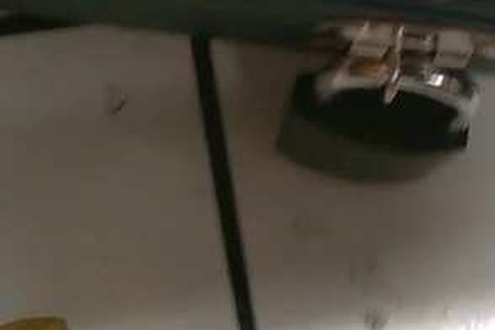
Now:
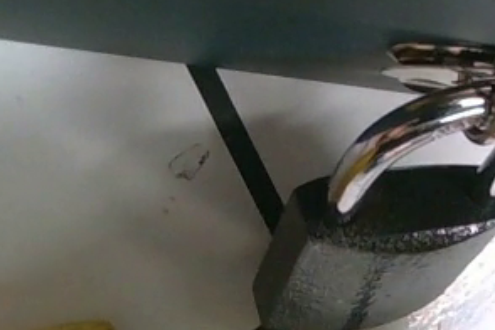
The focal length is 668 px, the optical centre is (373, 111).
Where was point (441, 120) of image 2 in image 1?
moved
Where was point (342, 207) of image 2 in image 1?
moved
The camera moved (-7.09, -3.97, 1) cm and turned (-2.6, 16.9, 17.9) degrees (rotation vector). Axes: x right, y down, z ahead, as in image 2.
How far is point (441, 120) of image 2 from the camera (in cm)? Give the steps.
Match in image 1: it moved, so can't triangulate
Estimated depth ≈ 7.6 cm
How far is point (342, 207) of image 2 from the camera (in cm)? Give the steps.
Match in image 1: it moved, so can't triangulate
Estimated depth ≈ 8.3 cm
